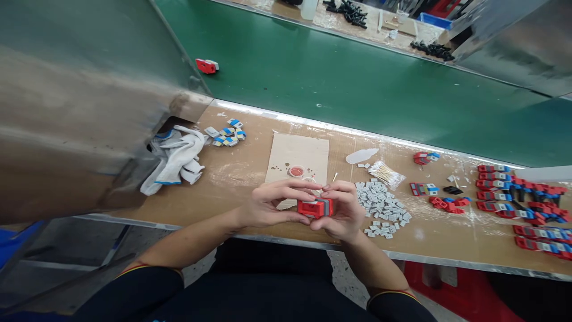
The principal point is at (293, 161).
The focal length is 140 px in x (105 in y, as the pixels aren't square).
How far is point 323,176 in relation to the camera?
365mm

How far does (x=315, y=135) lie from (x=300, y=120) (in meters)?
0.075

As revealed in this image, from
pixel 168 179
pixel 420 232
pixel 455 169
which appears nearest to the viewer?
pixel 168 179

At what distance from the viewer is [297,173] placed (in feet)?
1.147

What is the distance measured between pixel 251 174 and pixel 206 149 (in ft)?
0.460

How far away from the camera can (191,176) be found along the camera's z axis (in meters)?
0.304

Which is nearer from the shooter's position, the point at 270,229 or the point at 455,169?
the point at 270,229

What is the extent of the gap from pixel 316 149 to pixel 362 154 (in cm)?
11.4

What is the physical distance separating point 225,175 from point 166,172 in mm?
106

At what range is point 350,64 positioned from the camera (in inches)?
21.52

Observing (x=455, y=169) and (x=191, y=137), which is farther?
(x=455, y=169)

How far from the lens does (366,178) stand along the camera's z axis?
0.385m

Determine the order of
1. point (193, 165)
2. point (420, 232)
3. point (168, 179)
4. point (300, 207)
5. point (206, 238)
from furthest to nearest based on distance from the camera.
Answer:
point (420, 232)
point (193, 165)
point (168, 179)
point (206, 238)
point (300, 207)

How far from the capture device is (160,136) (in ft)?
1.032

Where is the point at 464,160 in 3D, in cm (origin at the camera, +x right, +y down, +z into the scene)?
(57.2, -0.5, 46.8)

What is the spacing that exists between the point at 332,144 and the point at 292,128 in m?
0.129

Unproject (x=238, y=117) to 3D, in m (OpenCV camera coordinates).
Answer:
(-0.153, -0.164, 0.387)

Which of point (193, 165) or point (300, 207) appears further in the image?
point (193, 165)

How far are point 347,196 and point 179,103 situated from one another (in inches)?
15.51

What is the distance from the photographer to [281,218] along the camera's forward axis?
18.9cm

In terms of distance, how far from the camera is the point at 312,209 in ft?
0.589

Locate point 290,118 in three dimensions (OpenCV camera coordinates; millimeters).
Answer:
(-11, -168, 414)

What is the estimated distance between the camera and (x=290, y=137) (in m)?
0.384
